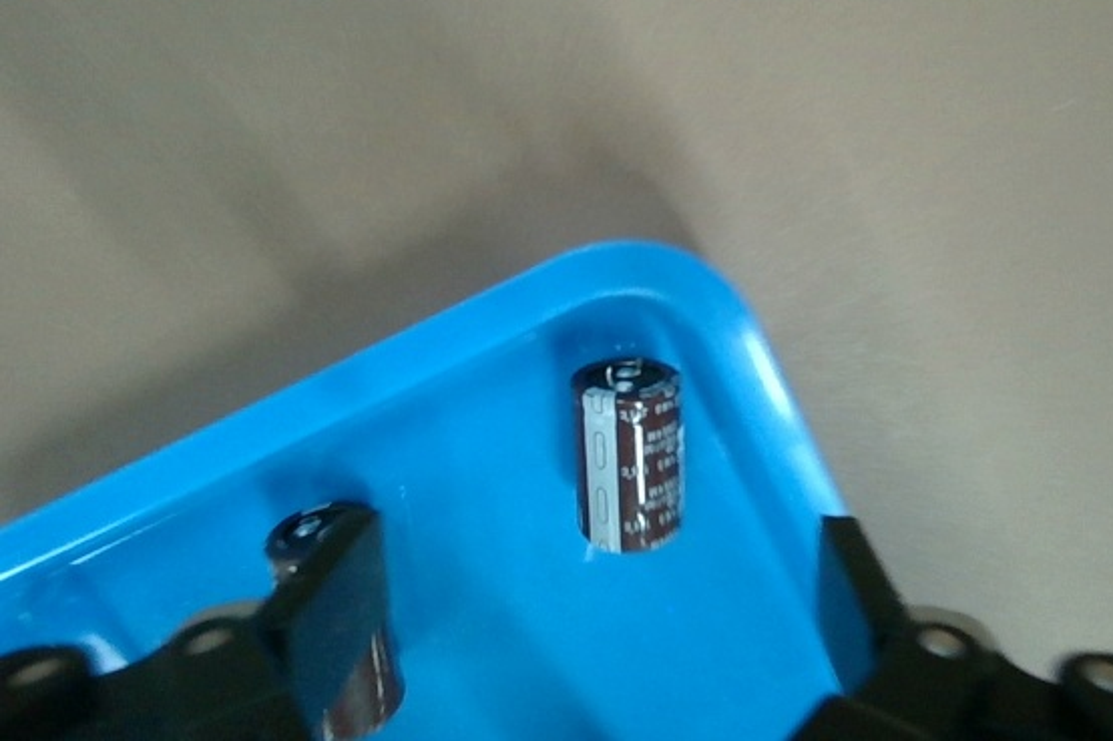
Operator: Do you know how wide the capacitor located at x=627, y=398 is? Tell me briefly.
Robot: Looks like 2.8 centimeters.
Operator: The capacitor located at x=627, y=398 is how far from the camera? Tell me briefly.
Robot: Depth: 20.2 centimeters.
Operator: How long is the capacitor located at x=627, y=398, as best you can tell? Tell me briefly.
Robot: Best guess, 5.2 centimeters.
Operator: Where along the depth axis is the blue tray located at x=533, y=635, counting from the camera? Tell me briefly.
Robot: Close to 24.3 centimeters.
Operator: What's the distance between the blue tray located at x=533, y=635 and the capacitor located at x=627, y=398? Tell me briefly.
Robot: ~9.6 centimeters
